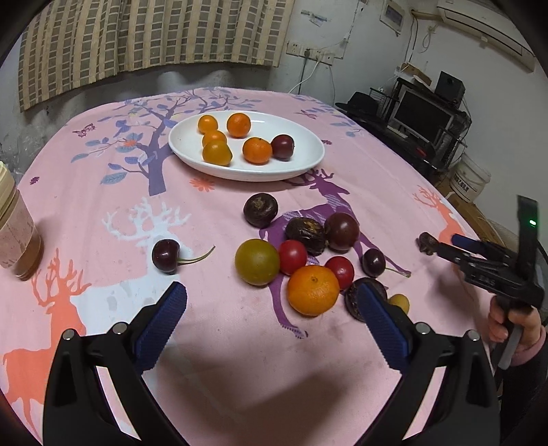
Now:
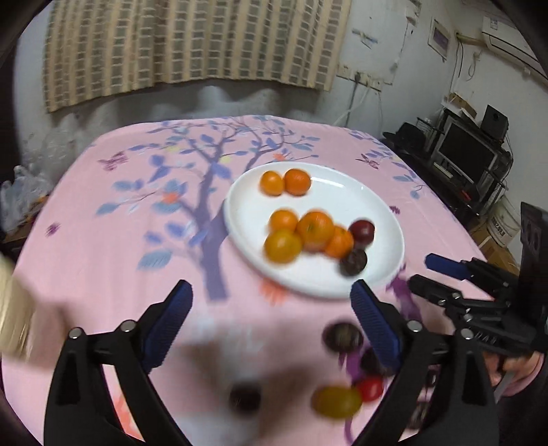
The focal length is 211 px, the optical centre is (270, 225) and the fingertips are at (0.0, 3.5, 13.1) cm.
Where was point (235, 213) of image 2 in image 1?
[177, 141]
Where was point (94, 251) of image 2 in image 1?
[67, 182]
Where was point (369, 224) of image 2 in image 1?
[287, 138]
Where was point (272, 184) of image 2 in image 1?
[208, 122]
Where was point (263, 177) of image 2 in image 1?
[201, 119]
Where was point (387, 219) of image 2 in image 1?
[310, 138]
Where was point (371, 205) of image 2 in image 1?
[296, 131]
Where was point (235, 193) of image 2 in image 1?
[176, 130]
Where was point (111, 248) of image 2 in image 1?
[81, 177]
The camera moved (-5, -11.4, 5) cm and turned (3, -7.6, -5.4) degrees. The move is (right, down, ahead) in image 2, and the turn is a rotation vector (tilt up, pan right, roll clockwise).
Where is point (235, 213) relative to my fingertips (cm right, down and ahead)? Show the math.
Match in image 1: (177, 141)
Lens distortion: too large to triangulate
Depth by eye ≈ 26.0 cm
Right of the camera = (x - centre x) · depth / focal length = (235 - 270) · 26.0 / 211 = -4.3 cm
Down from the camera = (y - centre y) · depth / focal length = (213 - 225) · 26.0 / 211 = -1.5 cm
From the fingertips = (right, down, depth) - fingertips = (-4.3, -1.5, 26.0) - (0.0, 3.5, 13.1) = (-4.3, -5.0, 12.9) cm
Between the fingers? no
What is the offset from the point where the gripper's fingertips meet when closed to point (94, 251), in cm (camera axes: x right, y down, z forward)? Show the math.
Match in image 1: (67, 182)
Lens distortion: too large to triangulate
Depth by eye ≈ 19.6 cm
Right of the camera ≈ -22.4 cm
Down from the camera ≈ 3.3 cm
From the fingertips = (right, down, depth) - fingertips = (-22.4, 3.3, 19.6) - (0.0, 3.5, 13.1) = (-22.4, -0.2, 6.5) cm
Between the fingers? no
